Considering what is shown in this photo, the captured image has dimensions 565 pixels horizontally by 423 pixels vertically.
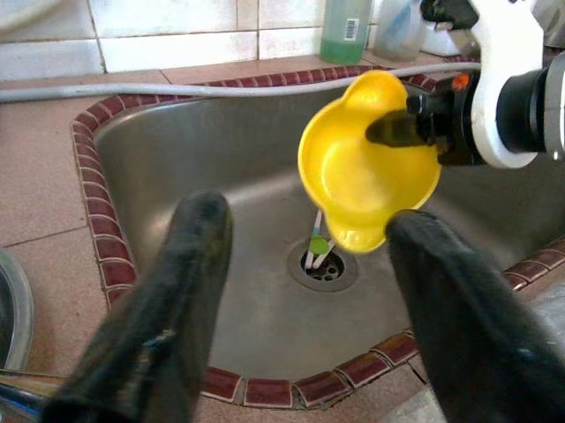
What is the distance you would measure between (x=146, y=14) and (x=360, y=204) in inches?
12.49

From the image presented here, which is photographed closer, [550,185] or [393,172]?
[393,172]

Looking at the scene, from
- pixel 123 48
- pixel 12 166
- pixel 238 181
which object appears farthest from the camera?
pixel 238 181

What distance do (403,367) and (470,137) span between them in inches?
5.73

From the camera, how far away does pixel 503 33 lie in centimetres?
20.5

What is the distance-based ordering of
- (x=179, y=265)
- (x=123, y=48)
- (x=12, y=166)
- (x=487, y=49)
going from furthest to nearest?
(x=123, y=48), (x=12, y=166), (x=487, y=49), (x=179, y=265)

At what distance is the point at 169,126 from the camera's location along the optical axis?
37.1cm

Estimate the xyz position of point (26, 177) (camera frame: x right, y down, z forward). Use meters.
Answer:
(-0.175, -0.023, 0.237)

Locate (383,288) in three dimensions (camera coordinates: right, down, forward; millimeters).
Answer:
(110, 88, 402)

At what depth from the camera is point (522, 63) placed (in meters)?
0.21

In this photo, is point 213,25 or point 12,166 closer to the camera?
point 12,166

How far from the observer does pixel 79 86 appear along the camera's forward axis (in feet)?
1.08

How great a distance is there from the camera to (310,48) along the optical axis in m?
0.52

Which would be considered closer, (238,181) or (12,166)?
(12,166)

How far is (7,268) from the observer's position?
0.514 feet

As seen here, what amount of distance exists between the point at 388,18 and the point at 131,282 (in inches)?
20.11

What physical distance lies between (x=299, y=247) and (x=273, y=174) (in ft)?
0.37

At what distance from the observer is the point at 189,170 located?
0.41 metres

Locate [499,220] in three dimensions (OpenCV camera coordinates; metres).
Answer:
(0.263, 0.012, 0.437)

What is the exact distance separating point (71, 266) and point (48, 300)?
22 mm

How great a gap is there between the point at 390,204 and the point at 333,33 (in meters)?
0.30

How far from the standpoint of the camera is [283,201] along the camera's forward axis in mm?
485

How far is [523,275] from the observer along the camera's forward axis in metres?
0.22
